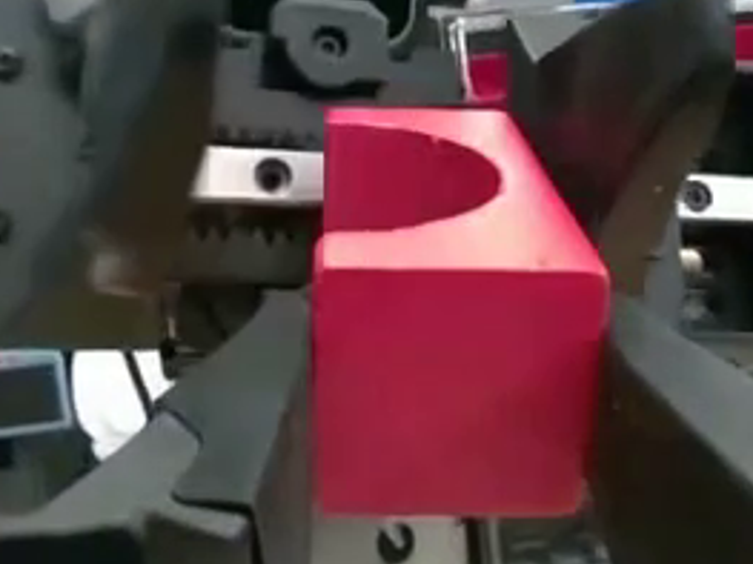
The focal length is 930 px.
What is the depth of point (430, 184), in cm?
13.2
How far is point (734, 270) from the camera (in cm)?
19.3
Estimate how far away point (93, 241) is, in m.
0.13
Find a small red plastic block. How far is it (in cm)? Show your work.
Position in the image: (462, 284)
Opposite edges: (313, 312), (608, 312)
Apparent span = 608 - 313 = 295 px
Actual span ≈ 3.0 cm
Distance = focal length × actual span / apparent span = 930 × 3.0 / 295 = 9.5 cm
